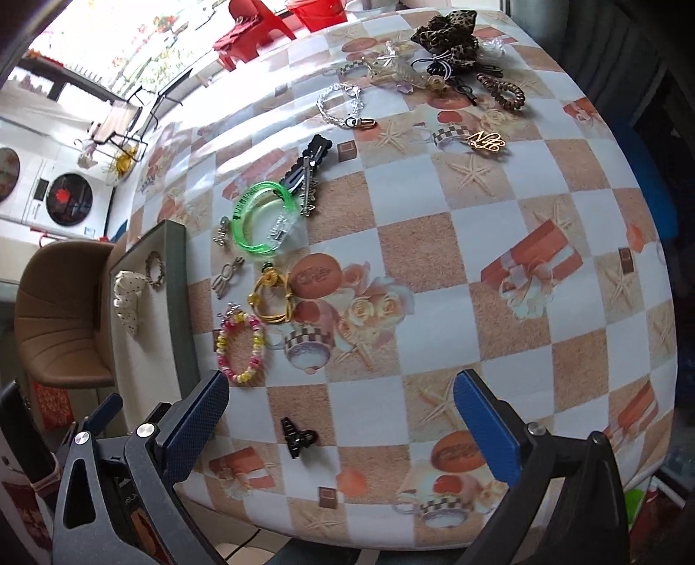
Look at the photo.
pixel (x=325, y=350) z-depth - 9.1 in
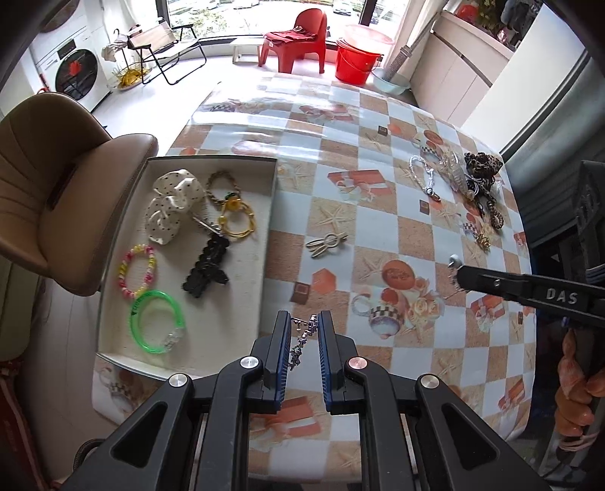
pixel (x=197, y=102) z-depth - 45.0 in
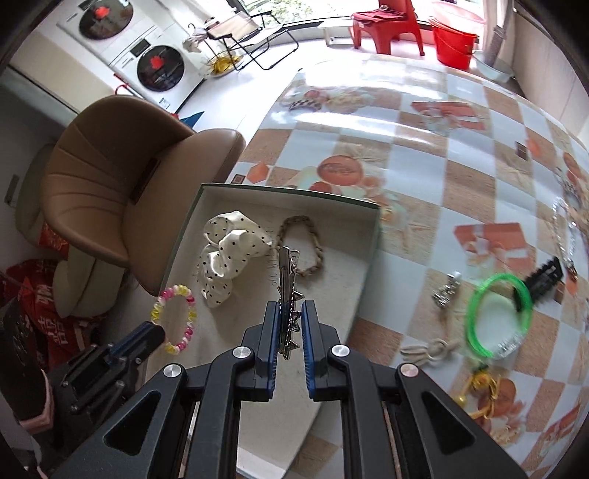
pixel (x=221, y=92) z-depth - 57.5 in
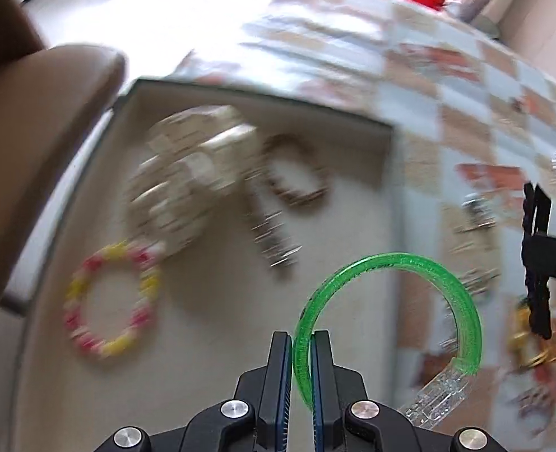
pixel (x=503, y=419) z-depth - 7.3 in
